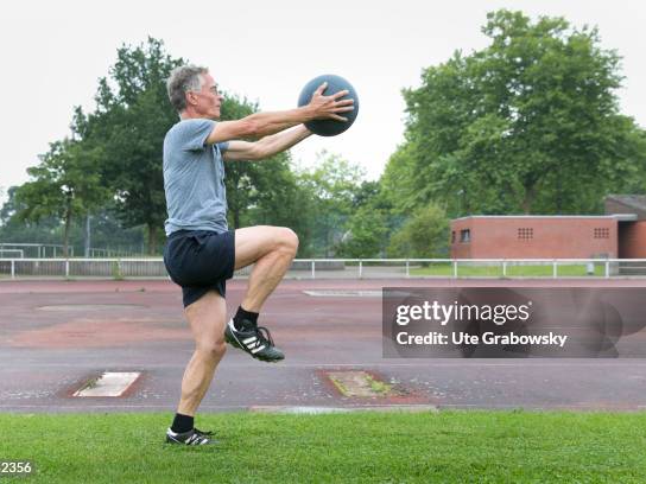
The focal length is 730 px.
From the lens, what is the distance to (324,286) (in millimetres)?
32283

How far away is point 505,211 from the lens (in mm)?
65822

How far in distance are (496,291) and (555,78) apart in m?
27.8

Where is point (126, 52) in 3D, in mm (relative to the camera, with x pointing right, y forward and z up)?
(-14599, 54446, 14069)

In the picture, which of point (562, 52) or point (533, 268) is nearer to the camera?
point (533, 268)

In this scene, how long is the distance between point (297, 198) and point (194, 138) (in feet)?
162

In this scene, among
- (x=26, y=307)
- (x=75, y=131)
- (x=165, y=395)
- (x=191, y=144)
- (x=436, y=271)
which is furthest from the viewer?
(x=75, y=131)

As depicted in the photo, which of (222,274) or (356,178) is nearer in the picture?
(222,274)

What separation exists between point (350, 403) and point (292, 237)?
307cm

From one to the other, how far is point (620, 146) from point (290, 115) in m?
53.7

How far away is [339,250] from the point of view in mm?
55762

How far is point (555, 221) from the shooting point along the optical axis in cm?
5113

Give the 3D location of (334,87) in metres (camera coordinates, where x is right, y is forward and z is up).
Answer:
(0.08, 5.09, 1.07)

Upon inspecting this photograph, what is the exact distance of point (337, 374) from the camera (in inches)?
386

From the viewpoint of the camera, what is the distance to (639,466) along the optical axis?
176 inches

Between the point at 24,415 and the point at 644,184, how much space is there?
7481 centimetres

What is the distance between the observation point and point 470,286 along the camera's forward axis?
98.9 feet

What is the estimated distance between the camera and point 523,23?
54904 mm

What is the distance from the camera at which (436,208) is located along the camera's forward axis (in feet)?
166

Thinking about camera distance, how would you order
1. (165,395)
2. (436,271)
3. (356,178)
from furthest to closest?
(356,178) > (436,271) > (165,395)

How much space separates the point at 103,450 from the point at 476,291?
23.5m

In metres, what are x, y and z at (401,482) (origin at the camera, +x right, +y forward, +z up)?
(0.43, 4.01, -1.31)

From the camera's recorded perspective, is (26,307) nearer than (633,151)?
Yes
